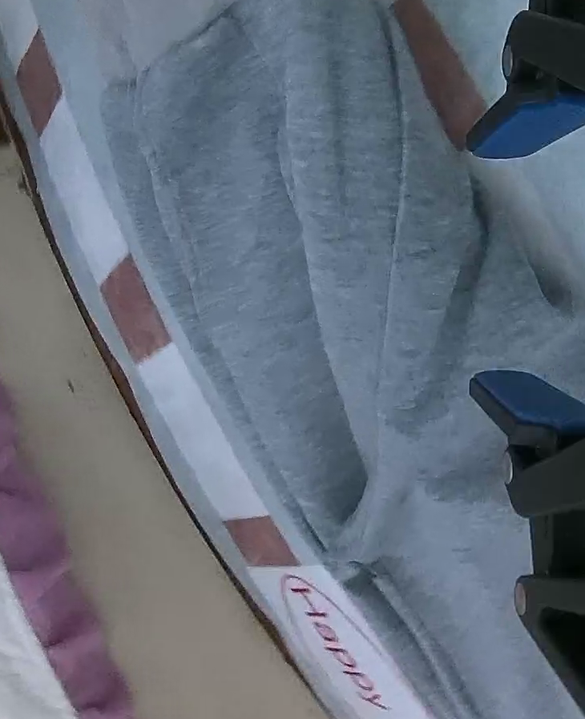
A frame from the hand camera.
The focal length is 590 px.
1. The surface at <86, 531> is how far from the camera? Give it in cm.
Roughly 41.4 centimetres
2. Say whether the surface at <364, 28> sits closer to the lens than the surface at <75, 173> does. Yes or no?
Yes
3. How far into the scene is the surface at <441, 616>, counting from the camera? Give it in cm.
Roughly 29.1 centimetres
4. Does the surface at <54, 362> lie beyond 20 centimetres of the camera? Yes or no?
Yes
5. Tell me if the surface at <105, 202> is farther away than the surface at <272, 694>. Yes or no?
No
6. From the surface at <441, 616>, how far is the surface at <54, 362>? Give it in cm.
Roughly 32.8 centimetres
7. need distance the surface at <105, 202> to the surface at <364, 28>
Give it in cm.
Roughly 27.2 centimetres
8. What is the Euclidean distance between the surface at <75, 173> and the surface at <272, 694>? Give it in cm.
Roughly 45.0 centimetres
